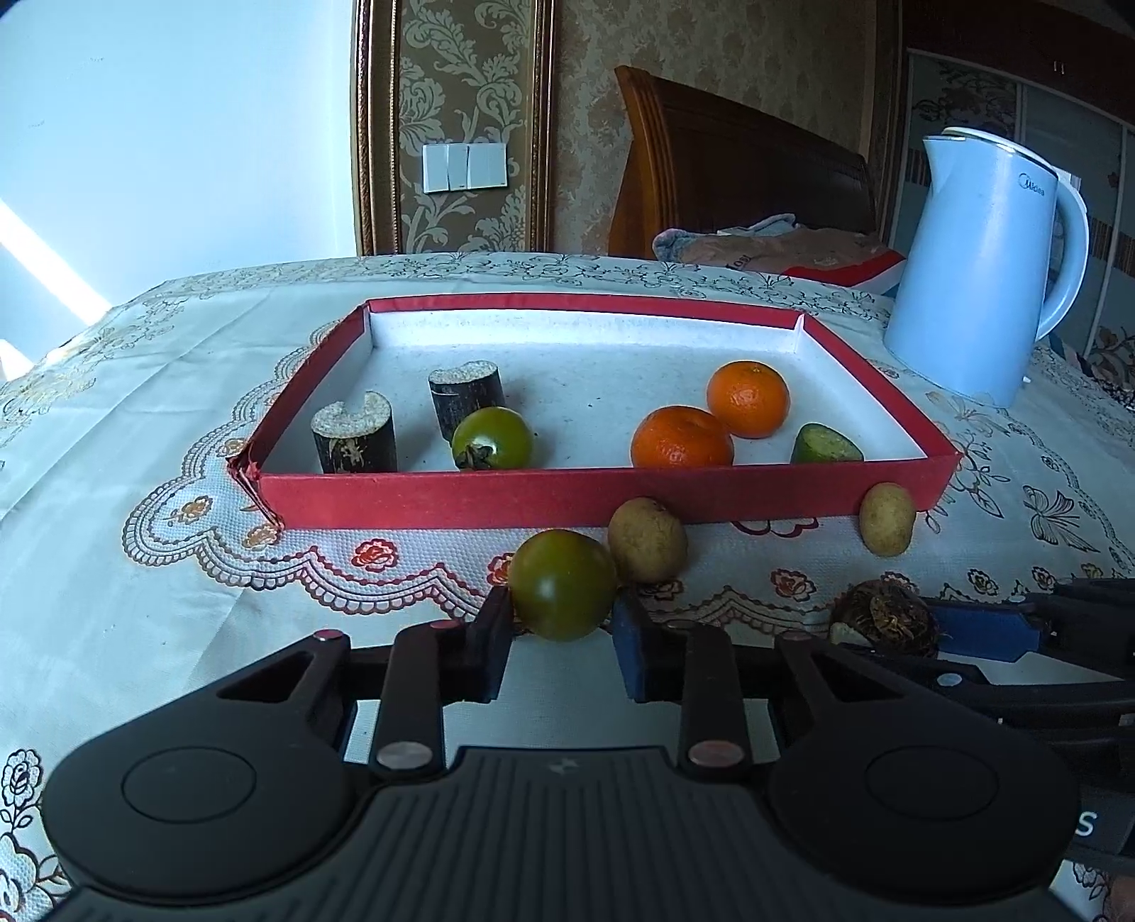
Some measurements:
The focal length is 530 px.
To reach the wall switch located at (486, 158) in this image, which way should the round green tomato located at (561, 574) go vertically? up
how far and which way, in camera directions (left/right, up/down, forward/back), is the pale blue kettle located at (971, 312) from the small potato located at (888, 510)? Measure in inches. right: 8.0 / up: 5.8 / forward: 5.4
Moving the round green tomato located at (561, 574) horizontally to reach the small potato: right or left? right
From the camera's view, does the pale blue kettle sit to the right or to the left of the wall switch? right
